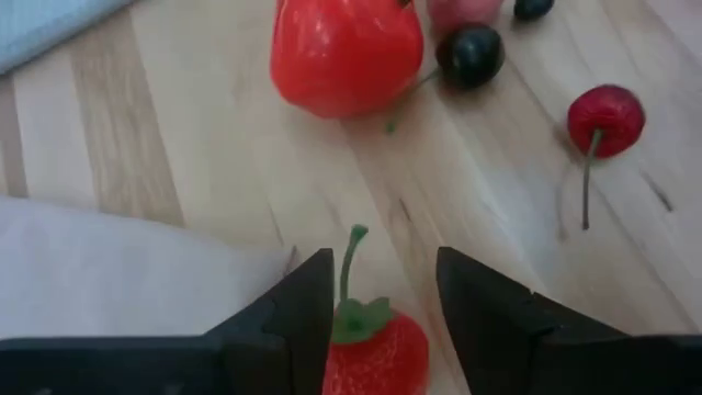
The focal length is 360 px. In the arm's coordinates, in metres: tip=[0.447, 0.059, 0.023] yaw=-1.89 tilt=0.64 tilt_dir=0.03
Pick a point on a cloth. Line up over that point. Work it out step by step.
Cloth: at (121, 289)
Going straight down, the gripper lands at: (399, 265)
Error right in the picture ≈ -0.121 m
Error up in the picture ≈ -0.009 m
Picture right, in the arm's axes = (cos(yaw), sin(yaw)) = (cos(-1.89), sin(-1.89)) = (-0.314, -0.949)
Picture up, in the arm's axes = (-sin(yaw), cos(yaw)) = (0.949, -0.314)
Move = error right × picture right + error up × picture up = -0.121 × (-0.314, -0.949) + (-0.009) × (0.949, -0.314) = (0.029, 0.118) m
Goal = tip + move = (0.447, 0.059) + (0.029, 0.118) = (0.476, 0.177) m
Length of the move = √(0.029² + 0.118²) = 0.122 m
Lined up before the move (within 0.02 m)? 0.122 ≥ 0.02, so no
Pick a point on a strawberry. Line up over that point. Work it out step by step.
Strawberry: at (373, 349)
Going straight down, the gripper lands at: (399, 265)
Error right in the picture ≈ -0.004 m
Error up in the picture ≈ -0.024 m
Picture right, in the arm's axes = (cos(yaw), sin(yaw)) = (cos(-1.89), sin(-1.89)) = (-0.314, -0.949)
Picture up, in the arm's axes = (-sin(yaw), cos(yaw)) = (0.949, -0.314)
Move = error right × picture right + error up × picture up = -0.004 × (-0.314, -0.949) + (-0.024) × (0.949, -0.314) = (-0.022, 0.011) m
Goal = tip + move = (0.447, 0.059) + (-0.022, 0.011) = (0.425, 0.070) m
Length of the move = √((-0.022)² + 0.011²) = 0.025 m
Lined up before the move (within 0.02 m)? 0.025 ≥ 0.02, so no
